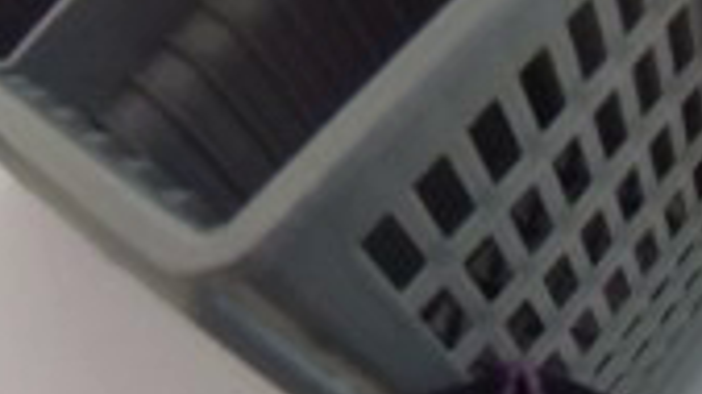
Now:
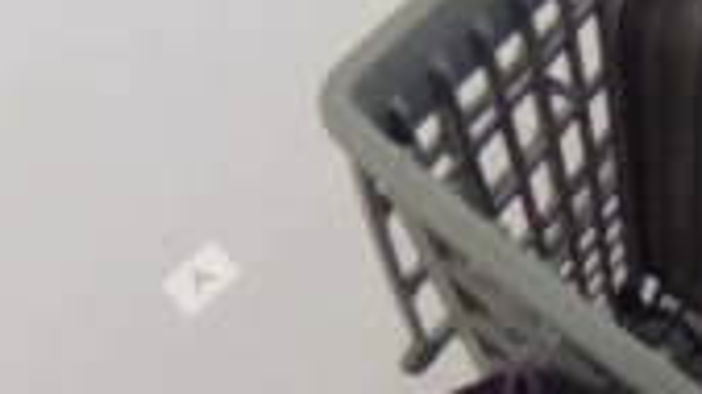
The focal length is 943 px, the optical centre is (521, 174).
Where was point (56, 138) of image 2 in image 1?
out of view
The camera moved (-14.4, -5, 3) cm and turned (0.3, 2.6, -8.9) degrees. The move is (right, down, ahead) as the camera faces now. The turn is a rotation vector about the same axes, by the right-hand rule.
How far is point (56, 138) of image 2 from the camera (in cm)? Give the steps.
Same point in image 1: out of view, so can't triangulate
Depth: about 26.8 cm
